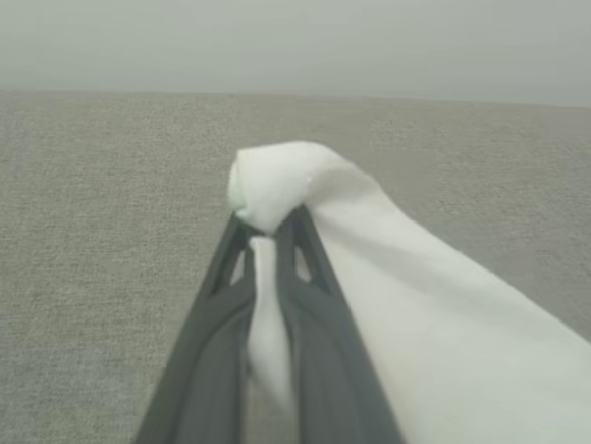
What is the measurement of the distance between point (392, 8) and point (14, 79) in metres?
0.40

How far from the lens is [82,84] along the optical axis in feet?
1.70

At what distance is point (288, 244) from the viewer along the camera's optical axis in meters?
0.09

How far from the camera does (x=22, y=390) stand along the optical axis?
178 mm

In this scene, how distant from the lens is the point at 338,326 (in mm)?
74

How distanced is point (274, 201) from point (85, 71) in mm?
497

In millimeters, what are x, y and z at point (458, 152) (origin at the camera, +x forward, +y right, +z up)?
(325, 106, 46)

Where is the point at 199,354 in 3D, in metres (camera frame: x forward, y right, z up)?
(0.070, -0.013, -0.018)

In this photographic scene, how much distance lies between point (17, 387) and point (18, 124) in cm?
20.1

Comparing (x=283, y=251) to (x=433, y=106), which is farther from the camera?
(x=433, y=106)

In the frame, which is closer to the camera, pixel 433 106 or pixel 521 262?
pixel 521 262

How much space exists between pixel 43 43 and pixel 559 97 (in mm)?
586

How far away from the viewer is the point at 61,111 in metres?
0.33

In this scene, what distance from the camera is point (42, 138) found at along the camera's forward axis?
300mm

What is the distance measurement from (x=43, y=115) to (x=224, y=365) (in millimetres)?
319

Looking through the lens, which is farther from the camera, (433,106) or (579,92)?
(579,92)

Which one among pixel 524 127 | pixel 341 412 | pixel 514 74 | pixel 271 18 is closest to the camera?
pixel 341 412

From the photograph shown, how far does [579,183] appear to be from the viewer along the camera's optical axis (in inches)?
12.20

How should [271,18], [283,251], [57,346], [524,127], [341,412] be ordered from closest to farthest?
[341,412], [283,251], [57,346], [524,127], [271,18]

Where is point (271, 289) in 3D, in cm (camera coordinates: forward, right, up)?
(8.1, -0.4, -1.0)

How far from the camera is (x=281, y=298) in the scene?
0.260ft

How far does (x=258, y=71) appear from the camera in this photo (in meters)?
0.53

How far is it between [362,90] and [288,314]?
1.688ft
